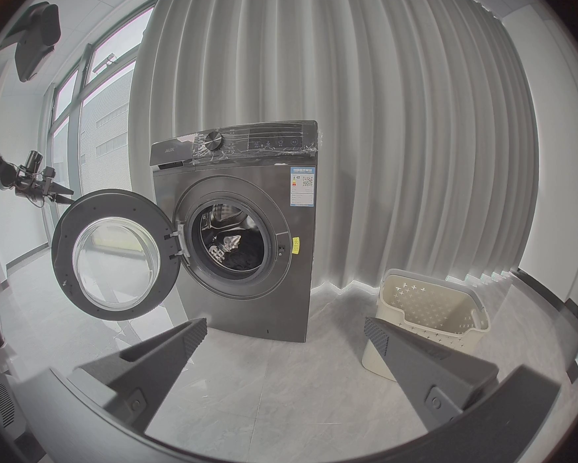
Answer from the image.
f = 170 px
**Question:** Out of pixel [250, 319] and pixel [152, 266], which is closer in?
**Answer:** pixel [152, 266]

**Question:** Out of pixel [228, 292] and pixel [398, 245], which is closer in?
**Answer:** pixel [228, 292]

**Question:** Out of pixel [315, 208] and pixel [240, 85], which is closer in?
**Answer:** pixel [315, 208]

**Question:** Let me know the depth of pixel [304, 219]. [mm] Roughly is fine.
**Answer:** 491

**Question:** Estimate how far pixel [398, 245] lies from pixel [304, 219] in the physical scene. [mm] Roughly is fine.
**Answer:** 762

